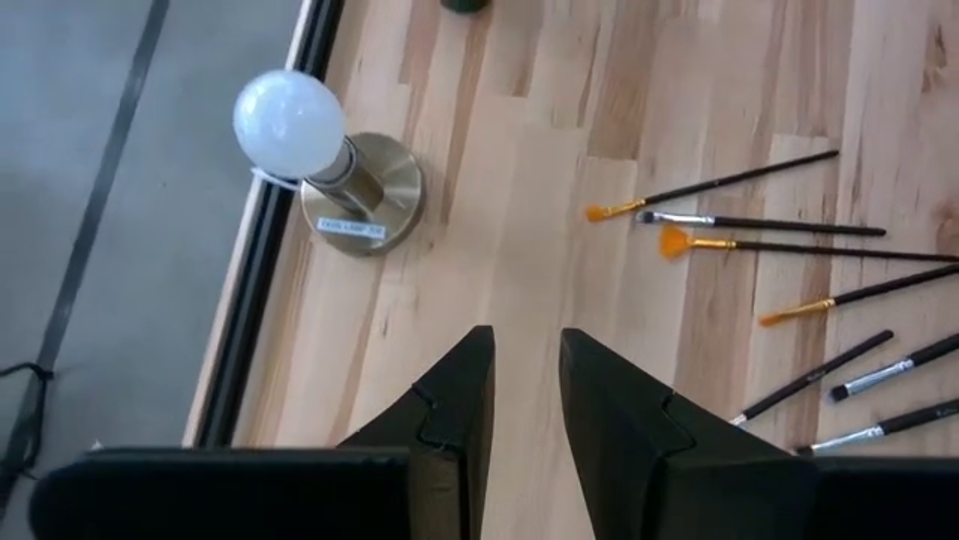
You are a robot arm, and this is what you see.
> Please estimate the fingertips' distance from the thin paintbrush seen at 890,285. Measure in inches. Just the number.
12.5
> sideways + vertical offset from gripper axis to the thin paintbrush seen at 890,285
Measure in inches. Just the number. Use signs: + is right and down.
[9.8, 2.2]
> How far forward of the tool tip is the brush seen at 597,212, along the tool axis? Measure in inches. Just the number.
9.9
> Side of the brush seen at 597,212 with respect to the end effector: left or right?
right
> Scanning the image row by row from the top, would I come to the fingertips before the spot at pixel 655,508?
yes
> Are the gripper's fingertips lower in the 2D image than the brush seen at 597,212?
yes
